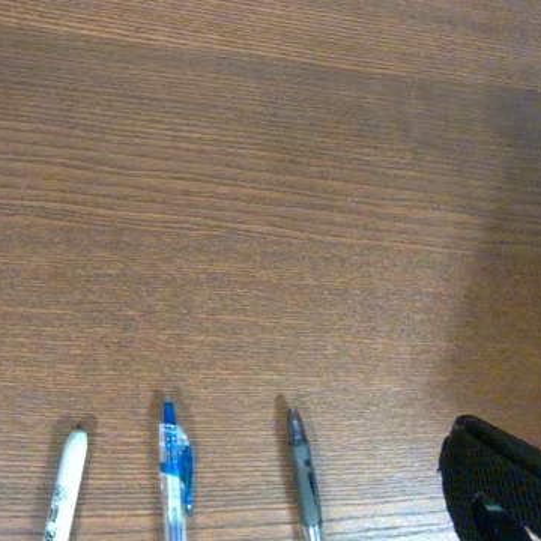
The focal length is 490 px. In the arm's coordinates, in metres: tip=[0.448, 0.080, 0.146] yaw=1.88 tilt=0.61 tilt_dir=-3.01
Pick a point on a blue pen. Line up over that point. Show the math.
Blue pen: pixel (175, 444)
Spot straight below the gripper: (173, 381)
Error right in the picture: about 0.001 m
Error up in the picture: about -0.029 m
Picture right, in the arm's axes = (cos(yaw), sin(yaw)) = (cos(1.88), sin(1.88)) = (-0.304, 0.953)
Picture up, in the arm's axes = (-sin(yaw), cos(yaw)) = (-0.953, -0.304)
Move = error right * picture right + error up * picture up = 0.001 * (-0.304, 0.953) + (-0.029) * (-0.953, -0.304) = (0.027, 0.010) m
New position = tip + move = (0.448, 0.080) + (0.027, 0.010) = (0.475, 0.090) m
Distance to move = sqrt(0.027^2 + 0.010^2) = 0.029 m
Lined up before the move (within 0.02 m)? 0.029 >= 0.02, so no
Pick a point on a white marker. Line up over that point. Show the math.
White marker: pixel (74, 450)
Spot straight below the gripper: (173, 381)
Error right in the picture: about -0.046 m
Error up in the picture: about -0.032 m
Picture right, in the arm's axes = (cos(yaw), sin(yaw)) = (cos(1.88), sin(1.88)) = (-0.304, 0.953)
Picture up, in the arm's axes = (-sin(yaw), cos(yaw)) = (-0.953, -0.304)
Move = error right * picture right + error up * picture up = -0.046 * (-0.304, 0.953) + (-0.032) * (-0.953, -0.304) = (0.044, -0.034) m
New position = tip + move = (0.448, 0.080) + (0.044, -0.034) = (0.492, 0.046) m
Distance to move = sqrt(0.044^2 + (-0.034)^2) = 0.056 m
Lined up before the move (within 0.02 m)? 0.056 >= 0.02, so no
